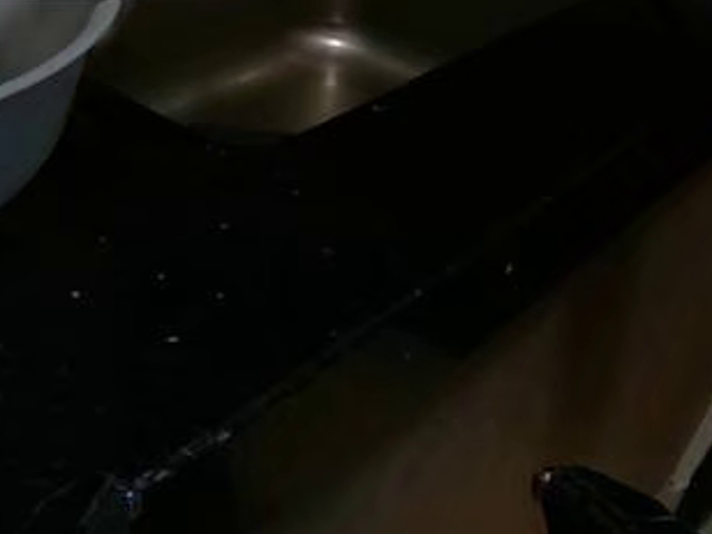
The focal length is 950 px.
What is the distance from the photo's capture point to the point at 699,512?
1.237 m

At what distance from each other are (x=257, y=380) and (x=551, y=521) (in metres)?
0.085

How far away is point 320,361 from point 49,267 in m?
0.064

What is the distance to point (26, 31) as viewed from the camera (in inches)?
10.10

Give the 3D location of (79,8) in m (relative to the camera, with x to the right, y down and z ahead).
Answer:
(-0.073, -0.068, 0.244)

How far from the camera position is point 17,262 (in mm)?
199

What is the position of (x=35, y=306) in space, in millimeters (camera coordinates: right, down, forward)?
(-67, 8, 187)

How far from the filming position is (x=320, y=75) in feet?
2.345

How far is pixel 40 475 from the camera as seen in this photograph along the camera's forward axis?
15.1cm

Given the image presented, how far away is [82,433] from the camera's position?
0.160 m

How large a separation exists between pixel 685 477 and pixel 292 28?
0.781 metres

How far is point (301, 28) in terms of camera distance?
73.2 cm

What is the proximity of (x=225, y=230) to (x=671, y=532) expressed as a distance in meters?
0.152

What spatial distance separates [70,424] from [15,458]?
0.012 meters

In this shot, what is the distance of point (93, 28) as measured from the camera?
0.687 feet

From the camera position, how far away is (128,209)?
0.223 meters

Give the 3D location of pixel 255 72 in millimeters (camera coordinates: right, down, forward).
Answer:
(-76, -143, 696)
